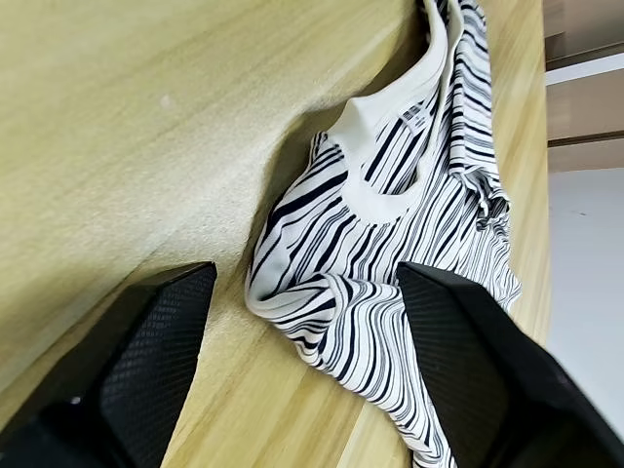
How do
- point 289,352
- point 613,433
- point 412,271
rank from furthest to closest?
point 289,352 → point 412,271 → point 613,433

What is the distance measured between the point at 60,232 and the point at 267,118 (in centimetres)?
7.6

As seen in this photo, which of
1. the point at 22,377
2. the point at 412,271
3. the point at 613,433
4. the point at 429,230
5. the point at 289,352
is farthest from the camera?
the point at 429,230

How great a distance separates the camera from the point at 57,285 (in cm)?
7.0

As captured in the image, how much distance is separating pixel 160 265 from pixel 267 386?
0.220ft

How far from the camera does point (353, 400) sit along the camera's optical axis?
0.166 m

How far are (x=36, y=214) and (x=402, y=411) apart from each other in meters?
0.206

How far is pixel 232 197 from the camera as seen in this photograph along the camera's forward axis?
0.104 m

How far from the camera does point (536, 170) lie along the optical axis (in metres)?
0.519

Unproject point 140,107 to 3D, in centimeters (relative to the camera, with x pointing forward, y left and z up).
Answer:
(8.1, 4.6, 3.9)

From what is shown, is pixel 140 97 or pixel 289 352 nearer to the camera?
pixel 140 97

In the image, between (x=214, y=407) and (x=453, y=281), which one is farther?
(x=214, y=407)

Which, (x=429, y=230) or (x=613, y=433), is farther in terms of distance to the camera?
(x=429, y=230)

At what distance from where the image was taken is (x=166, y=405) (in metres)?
0.072

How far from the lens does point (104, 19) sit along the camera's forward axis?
7.3 centimetres

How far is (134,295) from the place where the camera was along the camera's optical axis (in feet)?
0.231

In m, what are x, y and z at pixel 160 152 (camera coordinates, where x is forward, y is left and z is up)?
(0.086, 0.043, 0.028)

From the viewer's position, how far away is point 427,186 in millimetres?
198

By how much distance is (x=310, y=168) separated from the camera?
0.121 m

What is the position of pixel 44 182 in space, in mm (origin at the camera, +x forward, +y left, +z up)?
(66, 59, 15)

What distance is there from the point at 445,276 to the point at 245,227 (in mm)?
68

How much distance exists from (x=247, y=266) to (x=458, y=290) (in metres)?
0.072

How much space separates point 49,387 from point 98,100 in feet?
0.213
